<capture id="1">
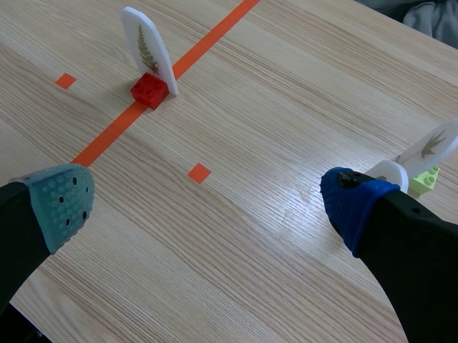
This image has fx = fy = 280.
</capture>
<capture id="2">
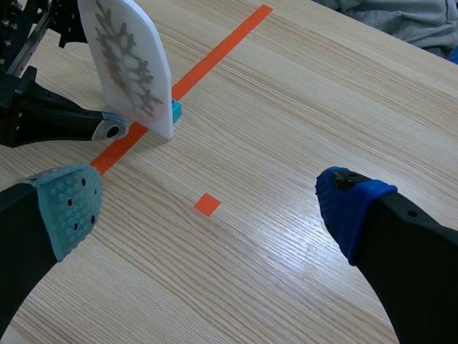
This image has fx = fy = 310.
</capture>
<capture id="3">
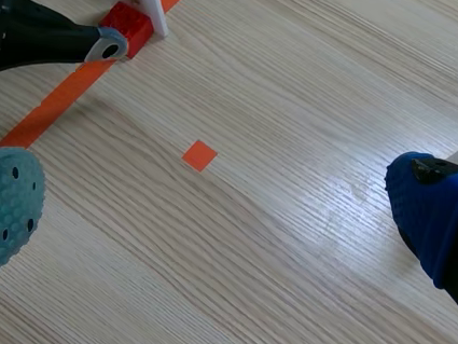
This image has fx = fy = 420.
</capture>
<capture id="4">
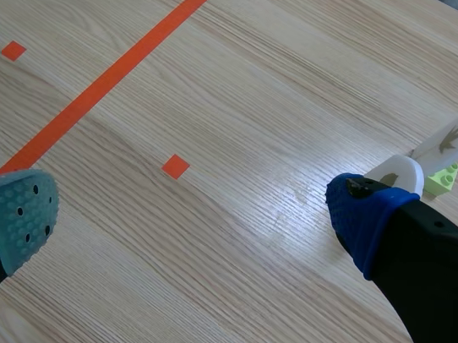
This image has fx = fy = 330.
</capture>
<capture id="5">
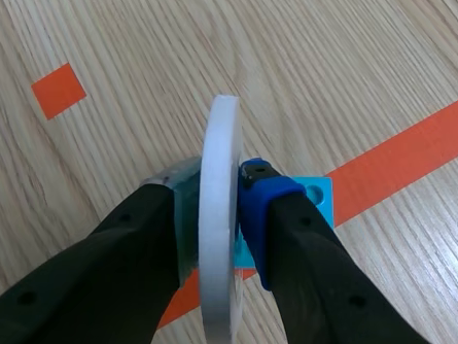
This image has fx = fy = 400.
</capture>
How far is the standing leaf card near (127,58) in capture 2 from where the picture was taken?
Relative to the camera, the standing leaf card near (127,58) in capture 2 sits at a depth of 26.5 cm.
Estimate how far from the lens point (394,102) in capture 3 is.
Measured from the camera, point (394,102) in capture 3 is 34.5 cm away.
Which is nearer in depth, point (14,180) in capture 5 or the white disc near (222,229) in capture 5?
Between point (14,180) in capture 5 and the white disc near (222,229) in capture 5, the lens is nearest to the white disc near (222,229) in capture 5.
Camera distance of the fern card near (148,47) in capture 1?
In camera coordinates, the fern card near (148,47) in capture 1 has a depth of 29.6 cm.
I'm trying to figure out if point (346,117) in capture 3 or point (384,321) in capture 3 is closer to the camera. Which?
Looking at point (346,117) in capture 3 and point (384,321) in capture 3, the camera sits closer to point (384,321) in capture 3.
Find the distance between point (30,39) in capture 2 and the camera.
By my estimate, point (30,39) in capture 2 is 24.3 cm from the camera.
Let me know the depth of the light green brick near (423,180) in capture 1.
From the lens, the light green brick near (423,180) in capture 1 is about 31.5 cm away.
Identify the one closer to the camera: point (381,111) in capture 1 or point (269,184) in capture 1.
The nearer to the camera, of point (381,111) in capture 1 and point (269,184) in capture 1, is point (269,184) in capture 1.
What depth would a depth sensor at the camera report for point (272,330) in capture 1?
In camera coordinates, point (272,330) in capture 1 has a depth of 26.8 cm.
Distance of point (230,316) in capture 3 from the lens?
The depth of point (230,316) in capture 3 is 28.6 cm.
